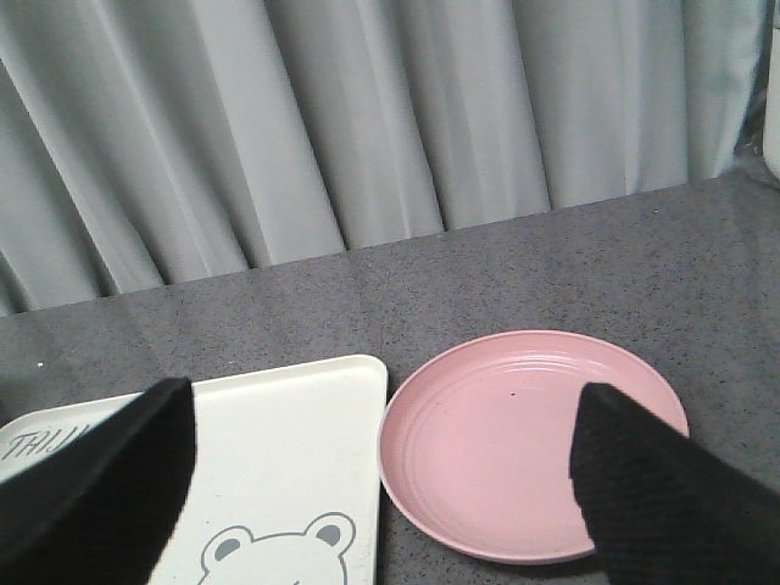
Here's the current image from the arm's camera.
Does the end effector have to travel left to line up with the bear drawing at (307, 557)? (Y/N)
Y

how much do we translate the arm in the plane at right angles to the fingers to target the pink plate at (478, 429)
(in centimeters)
6.7 cm right; 19.2 cm down

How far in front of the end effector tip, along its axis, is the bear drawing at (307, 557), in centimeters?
About 19.3 cm

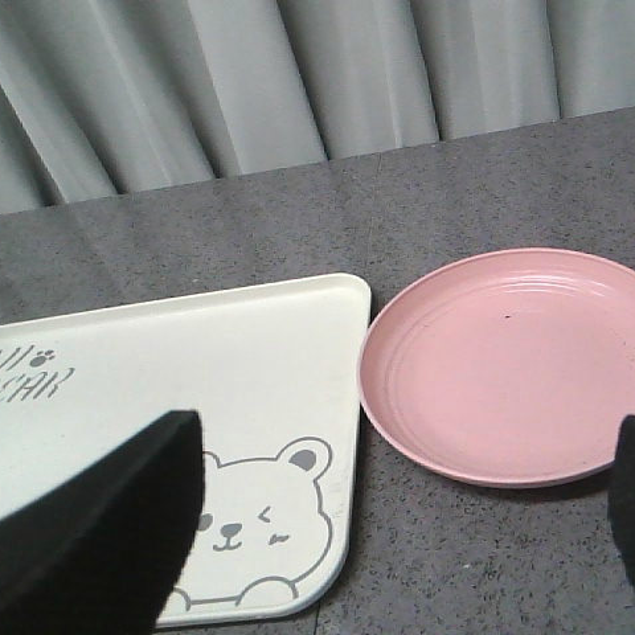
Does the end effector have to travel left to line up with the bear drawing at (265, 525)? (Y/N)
Y

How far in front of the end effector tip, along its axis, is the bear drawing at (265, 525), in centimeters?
About 19.2 cm

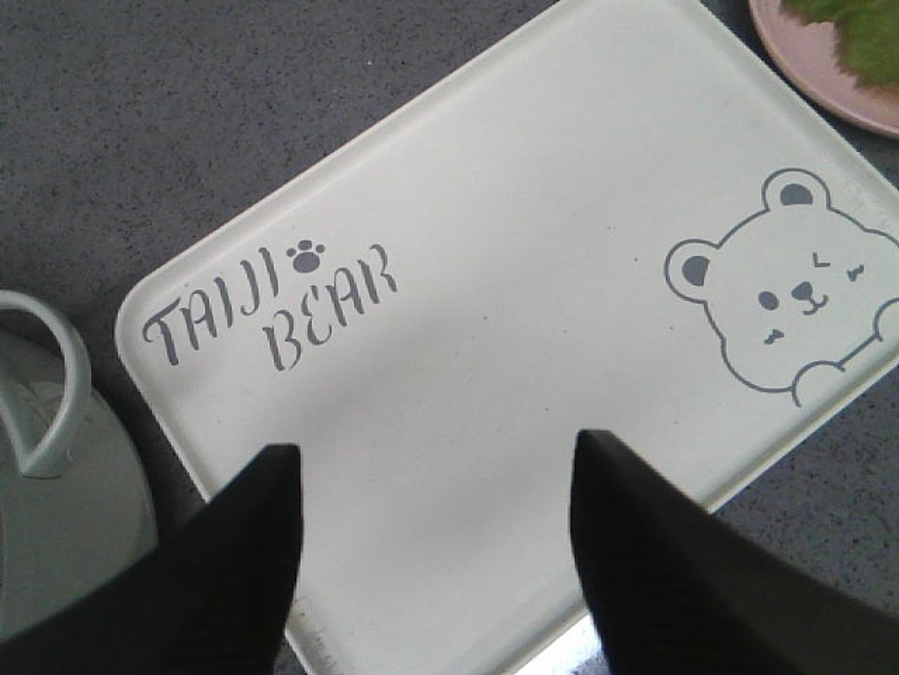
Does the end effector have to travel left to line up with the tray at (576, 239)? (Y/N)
N

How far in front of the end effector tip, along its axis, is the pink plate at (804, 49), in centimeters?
About 31.7 cm

